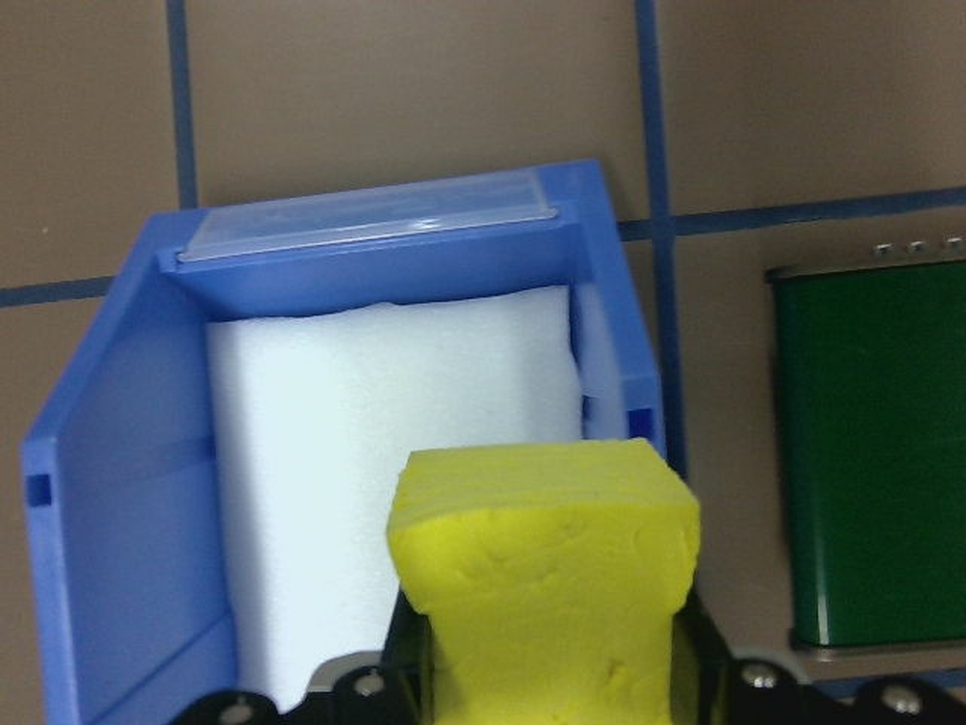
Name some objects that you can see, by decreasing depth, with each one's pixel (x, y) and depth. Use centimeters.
1. white foam pad: [319, 420]; 32.1 cm
2. green metal tin: [871, 370]; 27.4 cm
3. blue plastic bin: [136, 624]; 24.3 cm

